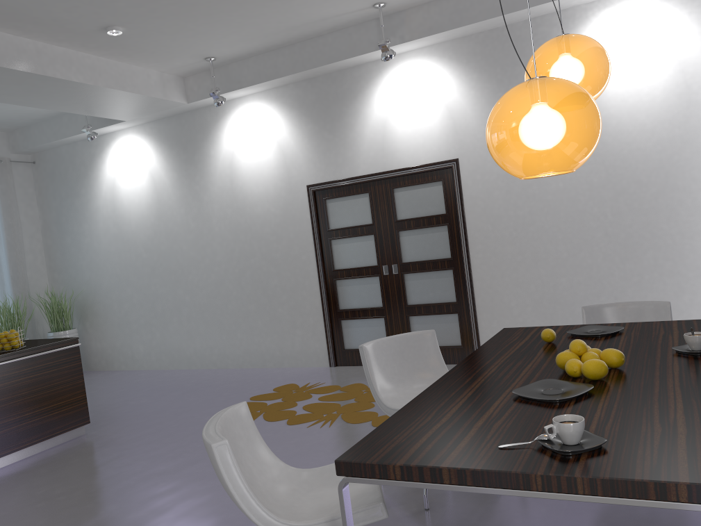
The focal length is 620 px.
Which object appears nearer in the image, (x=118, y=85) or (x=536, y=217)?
(x=536, y=217)

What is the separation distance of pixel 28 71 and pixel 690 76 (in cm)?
564

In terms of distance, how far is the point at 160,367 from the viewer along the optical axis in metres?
8.16

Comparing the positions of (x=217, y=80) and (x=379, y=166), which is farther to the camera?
(x=217, y=80)

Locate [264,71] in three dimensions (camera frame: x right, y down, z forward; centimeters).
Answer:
(-93, -206, 665)

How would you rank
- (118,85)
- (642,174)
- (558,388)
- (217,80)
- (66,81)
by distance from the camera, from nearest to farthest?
1. (558,388)
2. (642,174)
3. (66,81)
4. (118,85)
5. (217,80)

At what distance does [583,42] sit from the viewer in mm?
2556

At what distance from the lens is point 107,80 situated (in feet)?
20.2

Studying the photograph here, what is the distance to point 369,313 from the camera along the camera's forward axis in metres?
6.70

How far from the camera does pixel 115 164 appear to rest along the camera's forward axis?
8.19 m

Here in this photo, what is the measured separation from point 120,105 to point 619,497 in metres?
6.74

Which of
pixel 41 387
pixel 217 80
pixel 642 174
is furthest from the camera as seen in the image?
pixel 217 80

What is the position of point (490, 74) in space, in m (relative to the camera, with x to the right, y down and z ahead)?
(1.33, -1.79, 5.85)

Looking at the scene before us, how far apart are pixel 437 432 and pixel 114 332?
751 centimetres

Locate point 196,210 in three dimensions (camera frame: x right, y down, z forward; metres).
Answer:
(-1.90, -0.65, 7.63)

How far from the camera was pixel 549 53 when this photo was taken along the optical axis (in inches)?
102

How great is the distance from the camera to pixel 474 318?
6.13 meters

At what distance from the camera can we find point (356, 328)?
6806mm

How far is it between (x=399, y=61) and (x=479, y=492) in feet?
17.7

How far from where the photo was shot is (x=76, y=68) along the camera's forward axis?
583cm

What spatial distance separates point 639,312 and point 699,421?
2.22 m

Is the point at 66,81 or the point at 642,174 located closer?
the point at 642,174

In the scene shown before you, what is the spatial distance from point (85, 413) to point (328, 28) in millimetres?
4253
